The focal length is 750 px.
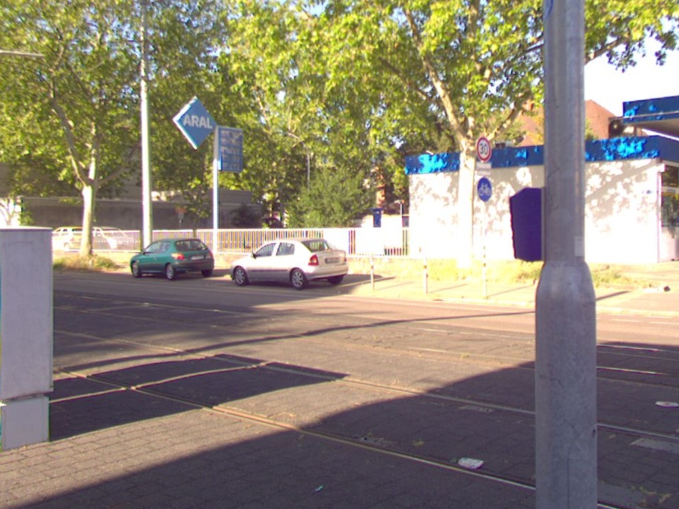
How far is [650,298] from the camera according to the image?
16226 millimetres

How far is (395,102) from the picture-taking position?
24667 mm

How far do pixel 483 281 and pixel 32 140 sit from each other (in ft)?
69.7

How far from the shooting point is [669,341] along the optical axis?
9231 mm

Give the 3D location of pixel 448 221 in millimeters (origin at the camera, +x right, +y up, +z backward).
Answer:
(4082, 1216, -27663)

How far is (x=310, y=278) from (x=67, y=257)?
22.5m

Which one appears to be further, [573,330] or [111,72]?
[111,72]

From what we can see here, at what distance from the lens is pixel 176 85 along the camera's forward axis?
38.6 meters

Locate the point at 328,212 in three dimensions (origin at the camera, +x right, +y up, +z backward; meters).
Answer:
(-0.46, 1.77, -32.69)

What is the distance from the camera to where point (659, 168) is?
22.3 m

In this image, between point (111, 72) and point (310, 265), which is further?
point (111, 72)

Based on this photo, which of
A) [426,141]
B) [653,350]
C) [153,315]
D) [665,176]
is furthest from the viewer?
[426,141]

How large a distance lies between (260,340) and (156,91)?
1002 inches

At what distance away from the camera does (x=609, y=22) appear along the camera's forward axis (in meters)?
1.89

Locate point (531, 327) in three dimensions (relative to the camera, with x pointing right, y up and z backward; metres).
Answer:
(2.89, -1.06, -11.14)

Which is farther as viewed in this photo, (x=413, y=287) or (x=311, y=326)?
(x=413, y=287)

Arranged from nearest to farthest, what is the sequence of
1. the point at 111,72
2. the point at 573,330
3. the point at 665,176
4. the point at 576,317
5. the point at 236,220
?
1. the point at 573,330
2. the point at 576,317
3. the point at 665,176
4. the point at 111,72
5. the point at 236,220

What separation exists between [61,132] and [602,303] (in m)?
29.6

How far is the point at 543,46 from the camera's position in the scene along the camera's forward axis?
6.09ft

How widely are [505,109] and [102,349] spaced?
46.3ft

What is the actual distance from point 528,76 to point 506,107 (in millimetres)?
3558

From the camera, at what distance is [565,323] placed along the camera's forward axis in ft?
39.7

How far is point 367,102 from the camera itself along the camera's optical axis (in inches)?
948
